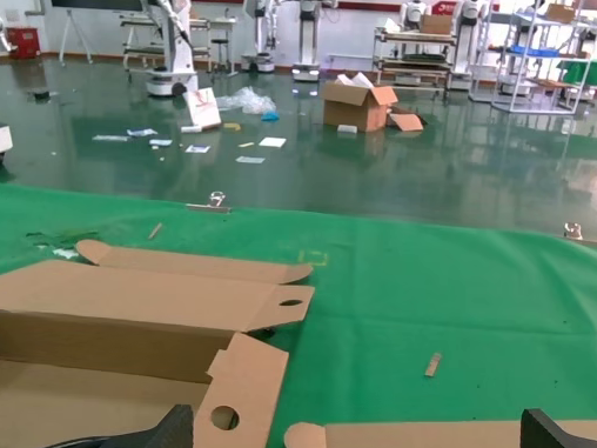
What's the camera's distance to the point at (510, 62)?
493.3 cm

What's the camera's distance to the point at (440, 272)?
59.9 cm

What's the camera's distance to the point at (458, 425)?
37.4 cm

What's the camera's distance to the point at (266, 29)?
570.2 cm

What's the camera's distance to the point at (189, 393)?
40.7 cm

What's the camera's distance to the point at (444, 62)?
512.9 cm

